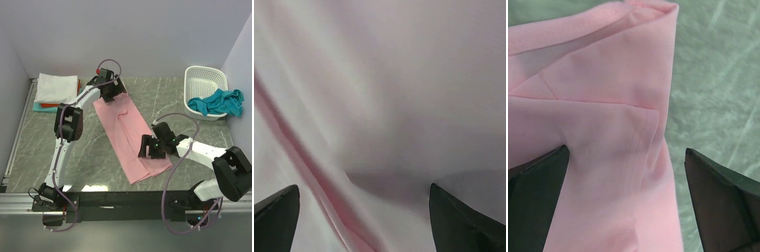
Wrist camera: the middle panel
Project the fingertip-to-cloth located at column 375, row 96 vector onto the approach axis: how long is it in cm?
3.0 cm
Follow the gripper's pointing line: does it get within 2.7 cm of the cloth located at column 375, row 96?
no
